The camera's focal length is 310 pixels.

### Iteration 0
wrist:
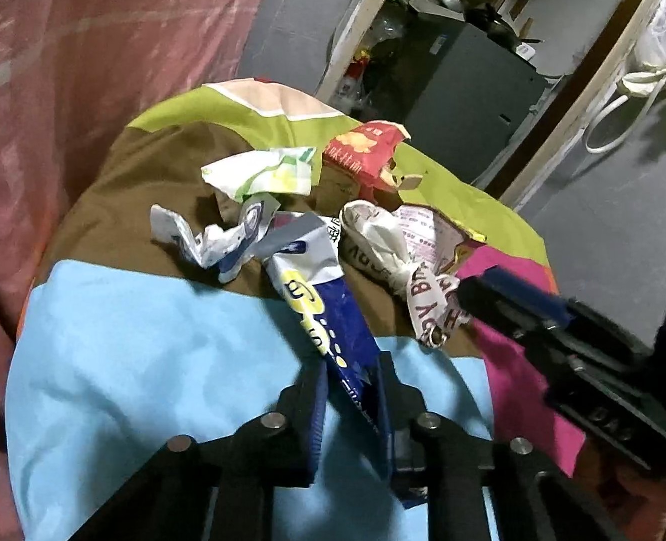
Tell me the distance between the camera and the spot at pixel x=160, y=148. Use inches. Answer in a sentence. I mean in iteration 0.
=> The distance between the lens and the spot at pixel x=160, y=148 is 6.4 inches.
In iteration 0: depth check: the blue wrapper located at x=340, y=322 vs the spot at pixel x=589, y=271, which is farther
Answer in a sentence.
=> Of the two, the blue wrapper located at x=340, y=322 and the spot at pixel x=589, y=271, the farther is the spot at pixel x=589, y=271.

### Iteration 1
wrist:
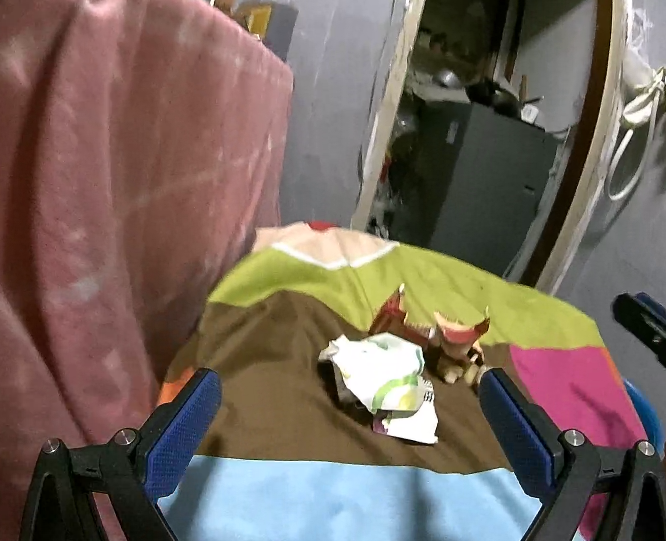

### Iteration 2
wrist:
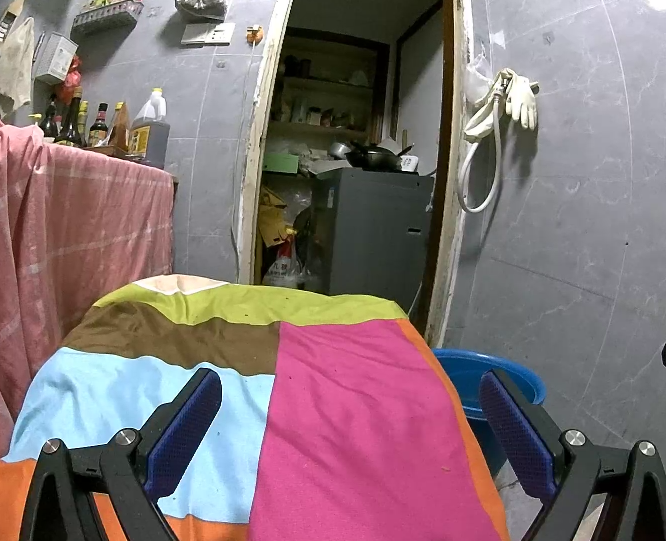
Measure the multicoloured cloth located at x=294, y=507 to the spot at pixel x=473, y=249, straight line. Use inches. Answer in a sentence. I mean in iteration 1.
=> The vector from the multicoloured cloth located at x=294, y=507 to the spot at pixel x=473, y=249 has a length of 50.4 inches.
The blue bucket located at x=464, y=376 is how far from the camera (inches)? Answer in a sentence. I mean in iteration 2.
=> Along the camera's viewing axis, the blue bucket located at x=464, y=376 is 22.7 inches out.
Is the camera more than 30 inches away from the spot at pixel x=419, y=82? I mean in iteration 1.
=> yes
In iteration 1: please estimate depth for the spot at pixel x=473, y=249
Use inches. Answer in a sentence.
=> The distance between the lens and the spot at pixel x=473, y=249 is 47.9 inches.
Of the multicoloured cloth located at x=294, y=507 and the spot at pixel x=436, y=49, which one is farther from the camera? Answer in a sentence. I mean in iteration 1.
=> Of the spot at pixel x=436, y=49 and the multicoloured cloth located at x=294, y=507, the one sitting further away is the spot at pixel x=436, y=49.
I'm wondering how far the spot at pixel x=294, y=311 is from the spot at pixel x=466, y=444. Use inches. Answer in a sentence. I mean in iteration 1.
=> The segment joining the spot at pixel x=466, y=444 and the spot at pixel x=294, y=311 has a length of 6.3 inches.
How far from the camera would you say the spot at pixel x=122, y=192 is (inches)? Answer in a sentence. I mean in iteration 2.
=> The depth at the spot at pixel x=122, y=192 is 17.6 inches.
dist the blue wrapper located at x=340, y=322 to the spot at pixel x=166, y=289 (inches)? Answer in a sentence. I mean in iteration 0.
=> Measured point to point, the blue wrapper located at x=340, y=322 and the spot at pixel x=166, y=289 are 3.1 inches apart.
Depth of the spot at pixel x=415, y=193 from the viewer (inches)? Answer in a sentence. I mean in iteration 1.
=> The spot at pixel x=415, y=193 has a depth from the camera of 55.5 inches.
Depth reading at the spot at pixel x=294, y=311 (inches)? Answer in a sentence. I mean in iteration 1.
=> Measured from the camera, the spot at pixel x=294, y=311 is 9.4 inches away.
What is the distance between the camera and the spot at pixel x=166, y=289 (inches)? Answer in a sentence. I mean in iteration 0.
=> The image puts the spot at pixel x=166, y=289 at a depth of 4.9 inches.
